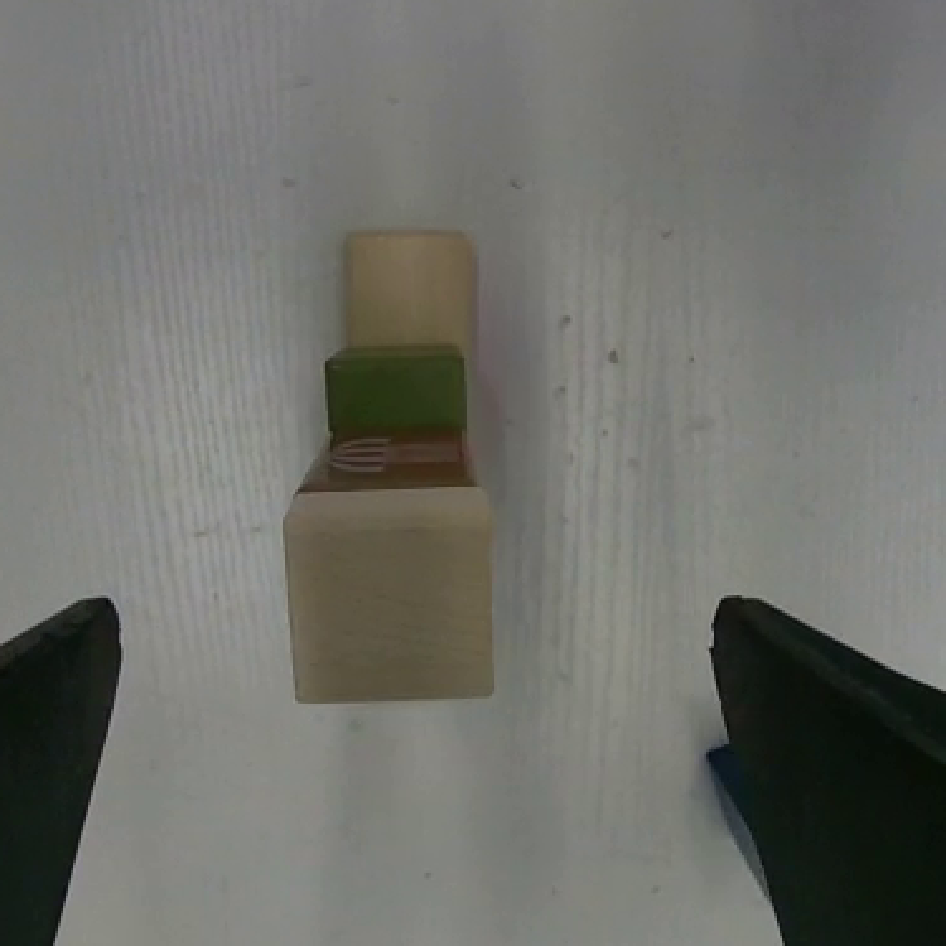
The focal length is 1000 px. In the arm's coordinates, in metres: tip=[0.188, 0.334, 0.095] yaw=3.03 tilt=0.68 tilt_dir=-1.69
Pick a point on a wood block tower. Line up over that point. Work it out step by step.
Wood block tower: at (392, 525)
Going straight down, the gripper lands at: (422, 596)
Gap right in the image: about -0.004 m
Gap up in the image: about 0.012 m
Image right, in the arm's axes = (cos(yaw), sin(yaw)) = (cos(3.03), sin(3.03)) = (-0.994, 0.111)
Image up, in the arm's axes = (-sin(yaw), cos(yaw)) = (-0.111, -0.994)
Move = gap right * image right + gap up * image up = -0.004 * (-0.994, 0.111) + 0.012 * (-0.111, -0.994) = (0.003, -0.012) m
Goal = tip + move = (0.188, 0.334) + (0.003, -0.012) = (0.191, 0.322) m
Length of the move = sqrt(0.003^2 + (-0.012)^2) = 0.012 m
Lined up already (within 0.02 m)? 0.012 < 0.02, so yes
